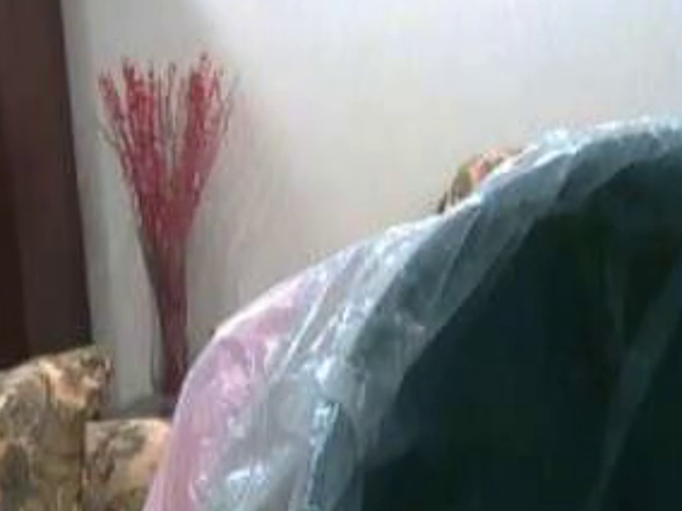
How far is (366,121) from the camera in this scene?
7.510ft

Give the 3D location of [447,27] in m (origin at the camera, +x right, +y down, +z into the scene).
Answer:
(0.280, -0.461, 2.250)

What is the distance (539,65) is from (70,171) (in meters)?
1.382

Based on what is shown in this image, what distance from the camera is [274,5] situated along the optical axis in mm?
2322

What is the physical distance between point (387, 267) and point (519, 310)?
0.186 feet

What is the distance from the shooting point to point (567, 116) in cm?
220.6

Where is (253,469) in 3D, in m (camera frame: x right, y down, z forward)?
(-0.023, 0.042, 0.200)

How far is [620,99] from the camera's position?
2.188 m

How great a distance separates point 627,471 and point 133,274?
226.9 cm

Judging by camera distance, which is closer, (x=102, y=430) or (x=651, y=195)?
(x=651, y=195)

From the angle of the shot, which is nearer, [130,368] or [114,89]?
[114,89]

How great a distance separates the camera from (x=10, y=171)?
2.070 metres

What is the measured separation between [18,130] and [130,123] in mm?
320

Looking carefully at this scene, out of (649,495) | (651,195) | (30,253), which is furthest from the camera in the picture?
(30,253)

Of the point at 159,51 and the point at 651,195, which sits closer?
the point at 651,195

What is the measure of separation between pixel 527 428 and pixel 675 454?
0.178ft

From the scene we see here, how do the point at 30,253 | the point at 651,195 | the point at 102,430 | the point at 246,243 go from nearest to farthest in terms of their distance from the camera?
the point at 651,195, the point at 102,430, the point at 30,253, the point at 246,243

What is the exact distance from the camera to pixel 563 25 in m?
2.210

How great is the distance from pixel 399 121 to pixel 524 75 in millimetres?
338

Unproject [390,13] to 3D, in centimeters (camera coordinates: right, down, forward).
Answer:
(12.6, -50.0, 227.1)

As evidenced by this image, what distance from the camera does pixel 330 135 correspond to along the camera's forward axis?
2306 mm

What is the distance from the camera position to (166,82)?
2369 millimetres

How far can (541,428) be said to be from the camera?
0.261 m
